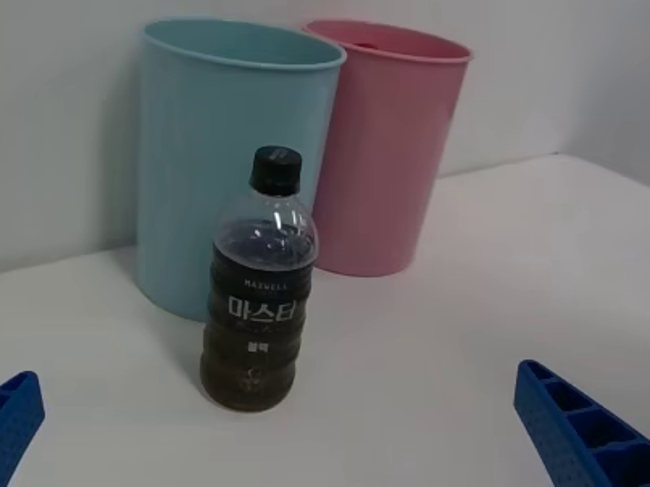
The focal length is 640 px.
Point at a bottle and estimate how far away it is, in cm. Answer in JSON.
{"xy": [263, 258], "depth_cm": 39.2}
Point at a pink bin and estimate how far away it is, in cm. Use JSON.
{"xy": [392, 112], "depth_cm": 55.2}
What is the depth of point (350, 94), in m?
0.548
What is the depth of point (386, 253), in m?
0.628
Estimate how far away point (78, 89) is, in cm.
53.4
